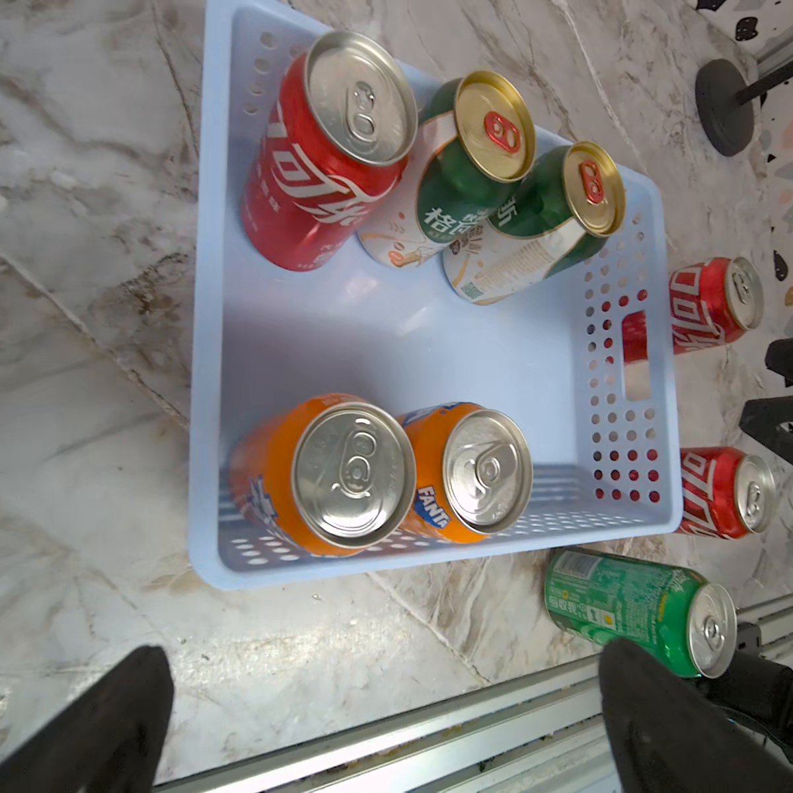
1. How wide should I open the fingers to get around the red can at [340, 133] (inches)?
2.4 inches
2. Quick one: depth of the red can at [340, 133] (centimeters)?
18.3 centimeters
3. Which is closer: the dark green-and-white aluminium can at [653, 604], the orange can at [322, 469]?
the orange can
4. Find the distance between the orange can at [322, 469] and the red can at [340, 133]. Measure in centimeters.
12.9 centimeters
